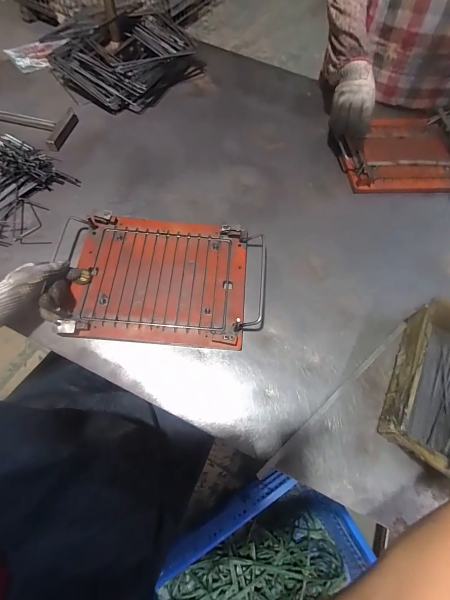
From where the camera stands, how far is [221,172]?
0.666 m

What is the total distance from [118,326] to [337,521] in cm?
82.9

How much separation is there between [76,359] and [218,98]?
0.736 meters

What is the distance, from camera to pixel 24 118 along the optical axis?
2.257 ft

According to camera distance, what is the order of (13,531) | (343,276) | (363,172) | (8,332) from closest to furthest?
(13,531), (343,276), (363,172), (8,332)

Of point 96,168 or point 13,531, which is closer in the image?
point 13,531

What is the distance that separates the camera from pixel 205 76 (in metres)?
0.825

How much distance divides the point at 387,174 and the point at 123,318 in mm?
648

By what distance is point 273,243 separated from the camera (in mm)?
594

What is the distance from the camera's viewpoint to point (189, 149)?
2.250ft

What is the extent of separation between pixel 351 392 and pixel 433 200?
0.494 m

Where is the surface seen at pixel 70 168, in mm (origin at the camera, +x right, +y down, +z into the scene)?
(-331, -281, 640)

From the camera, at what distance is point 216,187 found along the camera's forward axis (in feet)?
2.120

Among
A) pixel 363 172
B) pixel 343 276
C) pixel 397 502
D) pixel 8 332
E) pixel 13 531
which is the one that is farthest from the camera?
pixel 8 332

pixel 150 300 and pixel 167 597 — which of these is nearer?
pixel 150 300

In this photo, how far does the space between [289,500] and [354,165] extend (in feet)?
3.232

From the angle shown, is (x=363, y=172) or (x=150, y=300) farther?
(x=363, y=172)

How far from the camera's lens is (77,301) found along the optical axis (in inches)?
20.12

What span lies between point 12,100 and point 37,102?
61 mm

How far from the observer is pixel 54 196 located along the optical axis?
614 mm

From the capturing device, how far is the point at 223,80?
829 millimetres

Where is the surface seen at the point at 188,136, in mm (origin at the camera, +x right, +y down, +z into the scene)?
(-86, -387, 708)

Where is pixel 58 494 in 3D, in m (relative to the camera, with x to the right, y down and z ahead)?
(-0.137, 0.161, 0.247)
